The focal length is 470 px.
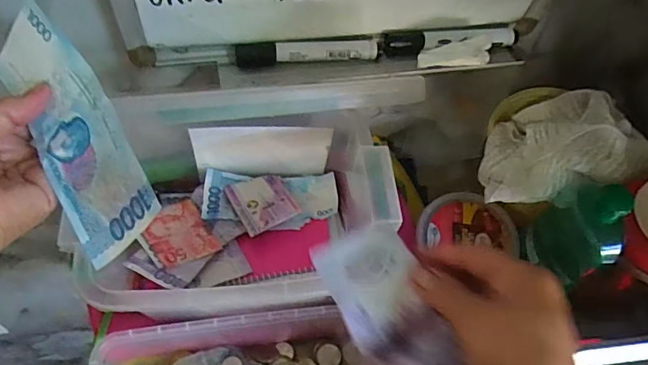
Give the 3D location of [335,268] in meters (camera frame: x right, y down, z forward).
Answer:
(0.007, 0.055, 0.297)

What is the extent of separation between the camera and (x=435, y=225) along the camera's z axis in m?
0.558

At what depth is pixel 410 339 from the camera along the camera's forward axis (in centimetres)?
29.4

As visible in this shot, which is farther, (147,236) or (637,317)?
(637,317)

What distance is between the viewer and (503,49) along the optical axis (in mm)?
478

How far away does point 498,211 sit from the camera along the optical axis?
56.3 centimetres

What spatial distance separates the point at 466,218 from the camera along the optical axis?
1.847ft

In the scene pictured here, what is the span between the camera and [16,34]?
0.967 feet

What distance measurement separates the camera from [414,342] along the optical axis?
29.2 cm

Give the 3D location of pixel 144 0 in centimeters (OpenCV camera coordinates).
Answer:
(-14.3, -14.5, 37.0)

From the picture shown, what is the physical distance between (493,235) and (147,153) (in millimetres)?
428

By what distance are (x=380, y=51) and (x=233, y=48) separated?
0.462ft

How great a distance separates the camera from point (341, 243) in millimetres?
304

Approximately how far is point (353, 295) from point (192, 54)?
266 millimetres

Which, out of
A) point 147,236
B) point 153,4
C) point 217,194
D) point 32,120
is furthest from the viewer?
point 217,194

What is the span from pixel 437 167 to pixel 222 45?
37.6 centimetres

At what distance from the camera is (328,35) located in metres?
0.430

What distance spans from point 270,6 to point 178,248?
0.262 metres

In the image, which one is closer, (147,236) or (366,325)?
(366,325)

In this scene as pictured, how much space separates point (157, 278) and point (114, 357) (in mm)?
83

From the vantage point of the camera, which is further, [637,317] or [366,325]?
[637,317]

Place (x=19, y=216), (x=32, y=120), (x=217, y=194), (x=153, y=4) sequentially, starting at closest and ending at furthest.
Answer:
1. (x=19, y=216)
2. (x=32, y=120)
3. (x=153, y=4)
4. (x=217, y=194)

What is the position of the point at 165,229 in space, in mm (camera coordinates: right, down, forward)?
(-173, 51, 506)
